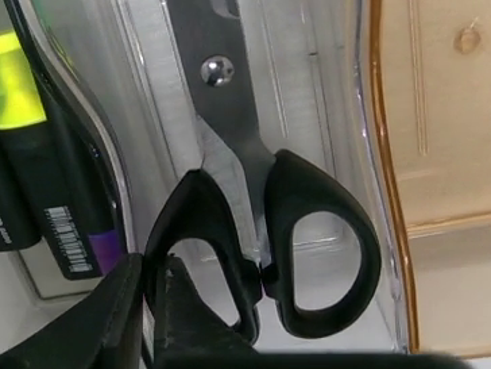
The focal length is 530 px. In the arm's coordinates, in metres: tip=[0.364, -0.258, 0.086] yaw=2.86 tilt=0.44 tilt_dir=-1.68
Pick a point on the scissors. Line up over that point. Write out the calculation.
Scissors: at (286, 188)
Where the gripper would land: (174, 169)
Error right in the picture ≈ 0.037 m
Error up in the picture ≈ 0.021 m, after correcting for the viewing angle (in raw pixels, the point is below the landing spot)
Picture right, in the arm's axes = (cos(yaw), sin(yaw)) = (cos(2.86), sin(2.86)) = (-0.961, 0.278)
Picture up, in the arm's axes = (-sin(yaw), cos(yaw)) = (-0.278, -0.961)
Move = error right × picture right + error up × picture up = 0.037 × (-0.961, 0.278) + 0.021 × (-0.278, -0.961) = (-0.041, -0.010) m
Goal = tip + move = (0.364, -0.258) + (-0.041, -0.010) = (0.323, -0.268) m
Length of the move = √((-0.041)² + (-0.010)²) = 0.042 m
Lined up before moving (within 0.02 m)? 0.042 ≥ 0.02, so no
